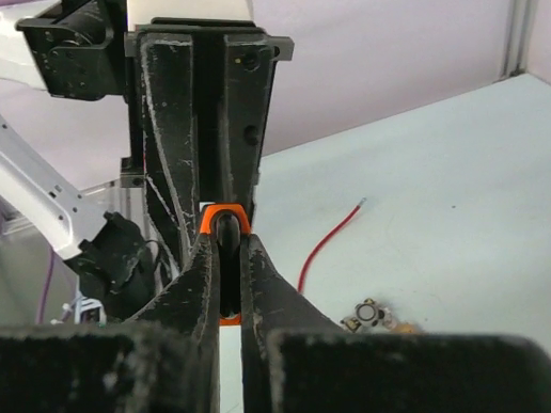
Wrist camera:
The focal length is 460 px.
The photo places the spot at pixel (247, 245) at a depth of 0.126 m.
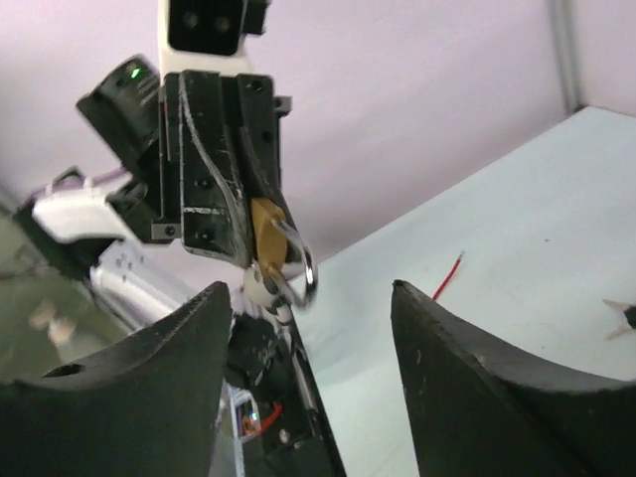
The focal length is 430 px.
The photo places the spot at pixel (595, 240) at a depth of 0.600 m.
